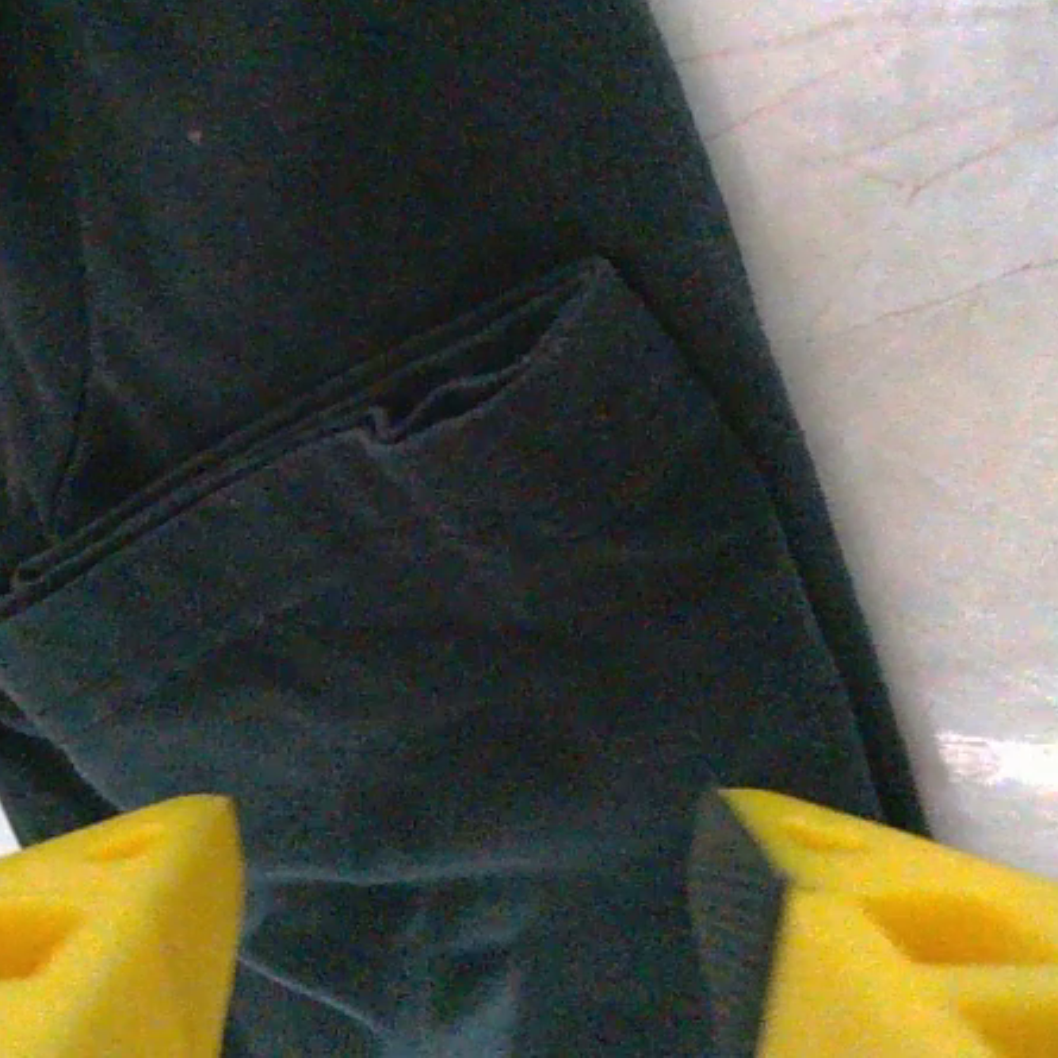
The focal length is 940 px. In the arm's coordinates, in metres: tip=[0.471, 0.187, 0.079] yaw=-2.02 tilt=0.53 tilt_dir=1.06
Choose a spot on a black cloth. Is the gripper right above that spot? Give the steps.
Black cloth: pixel (265, 284)
Where the gripper would land: (657, 590)
Offset right in the picture ~ -0.067 m
Offset up in the picture ~ 0.039 m
Picture right, in the arm's axes = (cos(yaw), sin(yaw)) = (cos(-2.02), sin(-2.02)) = (-0.434, -0.901)
Picture up, in the arm's axes = (-sin(yaw), cos(yaw)) = (0.901, -0.434)
Move = offset right * picture right + offset up * picture up = -0.067 * (-0.434, -0.901) + 0.039 * (0.901, -0.434) = (0.064, 0.043) m
Target = tip + move = (0.471, 0.187) + (0.064, 0.043) = (0.535, 0.230) m
Length of the move = sqrt(0.064**2 + 0.043**2) = 0.077 m
Lined up (within 0.02 m)? 0.077 >= 0.02, so no
